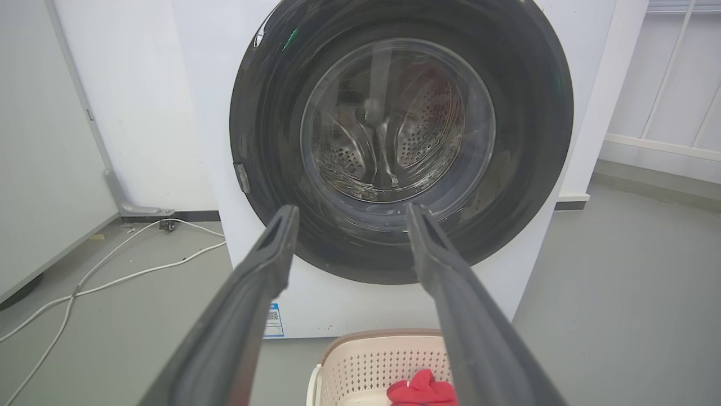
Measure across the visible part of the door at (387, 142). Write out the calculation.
Physical size ≈ 49.4 cm
Endpoints: (230, 142), (569, 142)
Size in pixels = 569 - 230 = 339 px
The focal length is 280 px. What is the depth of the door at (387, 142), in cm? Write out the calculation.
Depth = focal length × physical size / size in pixels = 280 × 49.4 / 339 = 40.8 cm
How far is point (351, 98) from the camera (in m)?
0.45
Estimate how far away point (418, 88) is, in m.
0.44
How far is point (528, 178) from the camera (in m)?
0.42
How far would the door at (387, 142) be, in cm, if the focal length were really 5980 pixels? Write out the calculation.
Depth = focal length × physical size / size in pixels = 5980 × 49.4 / 339 = 871.4 cm
